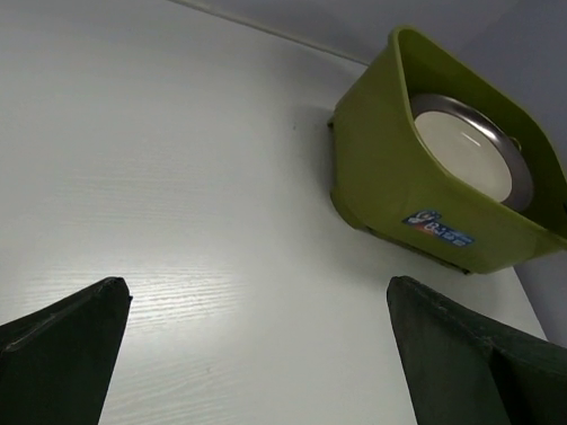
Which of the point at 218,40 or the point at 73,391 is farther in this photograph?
the point at 218,40

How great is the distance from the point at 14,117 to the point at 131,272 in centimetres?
18.1

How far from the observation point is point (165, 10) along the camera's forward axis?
0.604 metres

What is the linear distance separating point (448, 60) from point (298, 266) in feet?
1.305

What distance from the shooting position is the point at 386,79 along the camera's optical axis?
0.561 meters

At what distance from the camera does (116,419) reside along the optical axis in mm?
336

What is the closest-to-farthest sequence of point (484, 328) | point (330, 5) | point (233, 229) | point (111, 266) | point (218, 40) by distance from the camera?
point (484, 328)
point (111, 266)
point (233, 229)
point (218, 40)
point (330, 5)

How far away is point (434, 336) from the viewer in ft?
0.357

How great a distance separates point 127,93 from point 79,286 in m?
0.237

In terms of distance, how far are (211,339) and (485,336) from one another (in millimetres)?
357

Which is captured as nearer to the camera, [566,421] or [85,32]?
[566,421]

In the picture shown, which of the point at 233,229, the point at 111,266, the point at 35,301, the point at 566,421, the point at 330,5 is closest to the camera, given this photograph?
the point at 566,421

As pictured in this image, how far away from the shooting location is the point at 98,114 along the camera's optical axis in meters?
0.462

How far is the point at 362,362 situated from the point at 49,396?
45.8 cm

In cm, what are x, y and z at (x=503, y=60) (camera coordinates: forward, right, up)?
(88.5, 43.1, 29.7)

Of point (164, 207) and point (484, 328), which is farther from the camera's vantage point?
point (164, 207)

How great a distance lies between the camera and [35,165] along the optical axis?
0.397m

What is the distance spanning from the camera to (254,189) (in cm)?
54.1

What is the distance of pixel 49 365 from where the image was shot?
9.6cm

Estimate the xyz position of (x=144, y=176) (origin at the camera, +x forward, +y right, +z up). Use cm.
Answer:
(45.9, -14.5, 3.7)

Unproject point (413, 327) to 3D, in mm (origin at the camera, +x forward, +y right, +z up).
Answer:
(126, 37, -33)

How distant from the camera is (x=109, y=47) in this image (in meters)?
0.516

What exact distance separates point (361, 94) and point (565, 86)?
440mm
